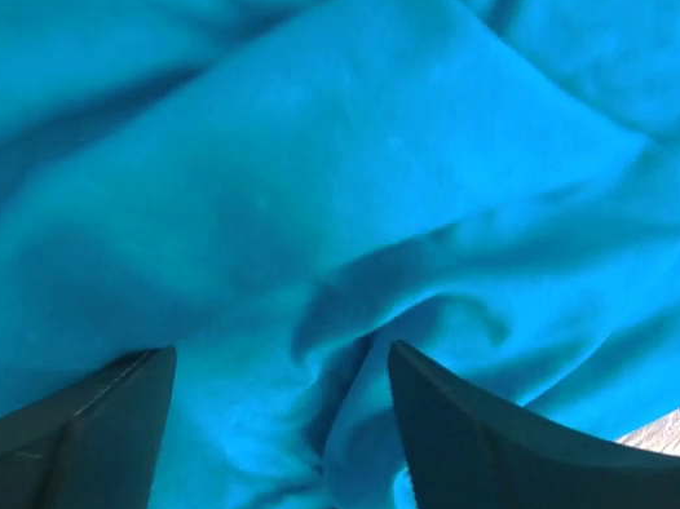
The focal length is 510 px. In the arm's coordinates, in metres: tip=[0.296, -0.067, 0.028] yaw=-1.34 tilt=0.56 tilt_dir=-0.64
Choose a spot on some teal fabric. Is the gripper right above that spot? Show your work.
Teal fabric: at (278, 176)
Going straight down, the gripper lands at: (260, 331)
Gap right in the picture ≈ 0.001 m
Gap up in the picture ≈ 0.052 m
Picture right, in the arm's axes = (cos(yaw), sin(yaw)) = (cos(-1.34), sin(-1.34)) = (0.229, -0.973)
Picture up, in the arm's axes = (-sin(yaw), cos(yaw)) = (0.973, 0.229)
Move = gap right × picture right + gap up × picture up = 0.001 × (0.229, -0.973) + 0.052 × (0.973, 0.229) = (0.051, 0.011) m
New position = tip + move = (0.296, -0.067) + (0.051, 0.011) = (0.347, -0.056) m
Length of the move = √(0.051² + 0.011²) = 0.052 m
Lined up (within 0.02 m)? 0.052 ≥ 0.02, so no
